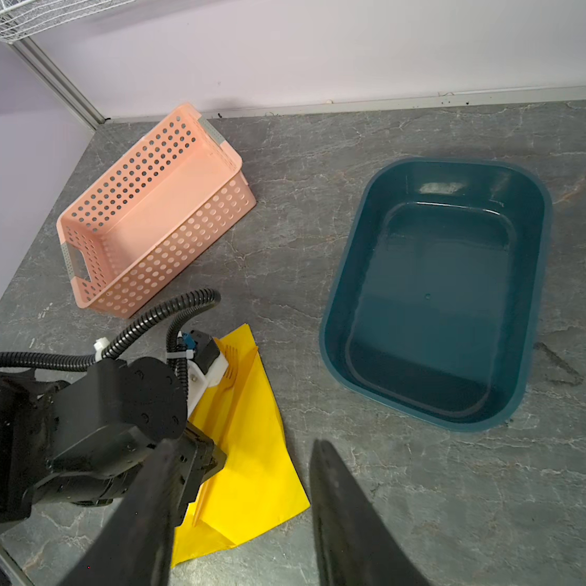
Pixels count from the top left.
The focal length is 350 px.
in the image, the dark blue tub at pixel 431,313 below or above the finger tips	Above
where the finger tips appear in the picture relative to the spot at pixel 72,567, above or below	Above
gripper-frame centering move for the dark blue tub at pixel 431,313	Right by 203mm, down by 129mm
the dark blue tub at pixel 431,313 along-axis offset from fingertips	245mm
